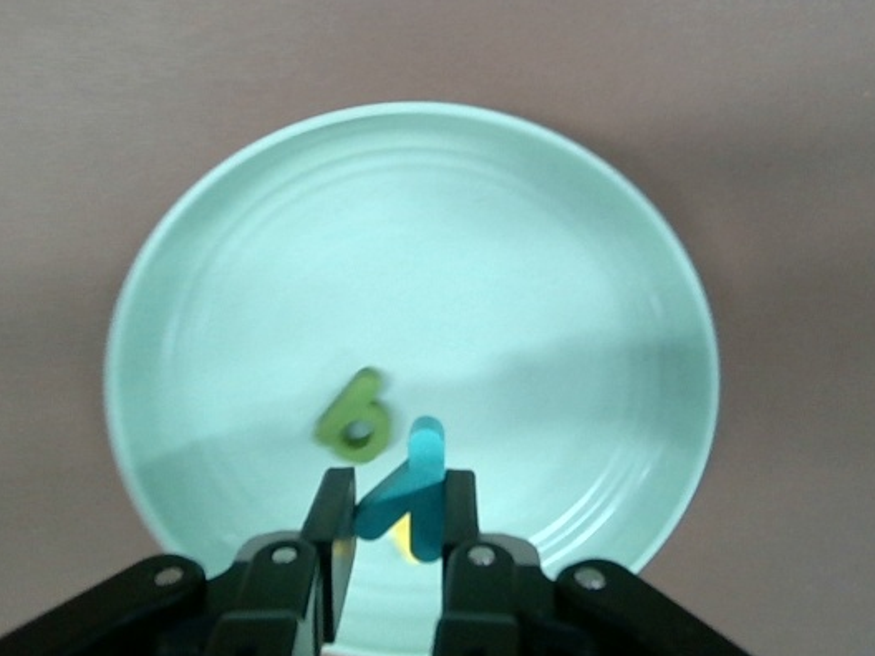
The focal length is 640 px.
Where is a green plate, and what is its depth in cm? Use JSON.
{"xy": [449, 249], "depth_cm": 21.6}
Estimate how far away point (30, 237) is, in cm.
22.0
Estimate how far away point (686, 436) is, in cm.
21.6
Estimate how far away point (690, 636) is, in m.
0.10
